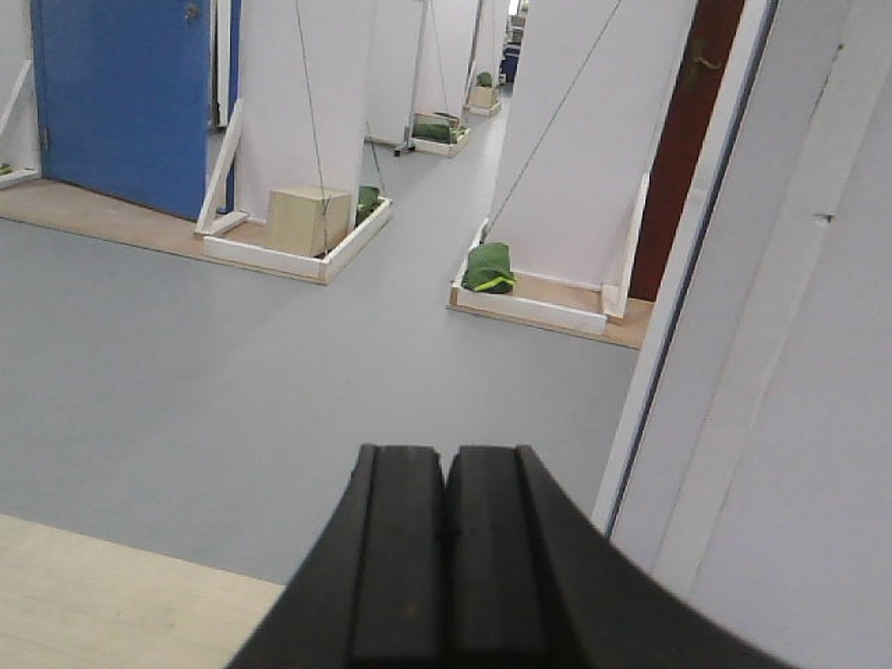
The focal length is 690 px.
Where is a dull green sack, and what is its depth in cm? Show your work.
Position in the image: (488, 275)
Edges: (467, 268), (509, 268)
Span in pixels = 509 - 467 = 42 px
Real span ≈ 17.4 cm
Distance from the camera = focal length * real span / span in pixels = 690 * 17.4 / 42 = 285.9 cm
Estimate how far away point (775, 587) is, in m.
0.487
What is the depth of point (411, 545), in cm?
8.9
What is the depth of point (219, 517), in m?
1.522
